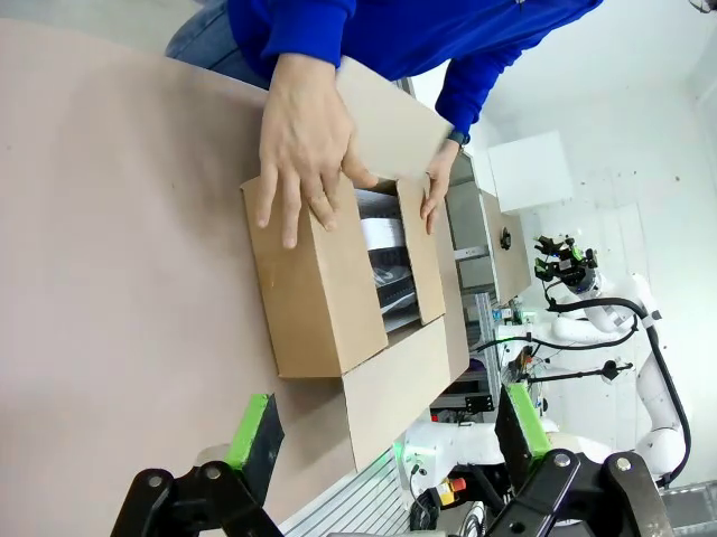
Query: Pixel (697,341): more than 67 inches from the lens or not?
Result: yes
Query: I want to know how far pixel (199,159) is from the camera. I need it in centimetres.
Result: 44.3 centimetres
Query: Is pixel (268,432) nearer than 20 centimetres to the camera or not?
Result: yes
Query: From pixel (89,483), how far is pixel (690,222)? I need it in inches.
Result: 149.5 inches
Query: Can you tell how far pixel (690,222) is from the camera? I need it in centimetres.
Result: 254.0 centimetres
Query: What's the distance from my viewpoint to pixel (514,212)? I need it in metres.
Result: 2.277 metres
